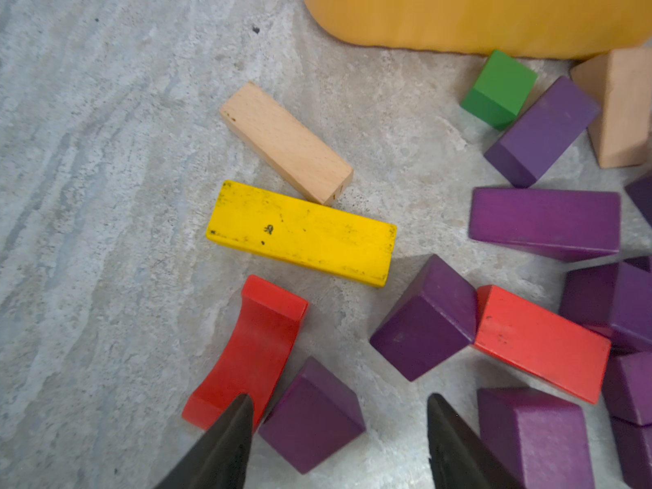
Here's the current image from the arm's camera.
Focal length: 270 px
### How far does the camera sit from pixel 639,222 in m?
Approximately 0.15 m.

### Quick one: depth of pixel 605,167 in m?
Approximately 0.15 m.

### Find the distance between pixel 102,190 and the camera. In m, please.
Approximately 0.16 m.

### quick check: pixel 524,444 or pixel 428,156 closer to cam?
Pixel 524,444.

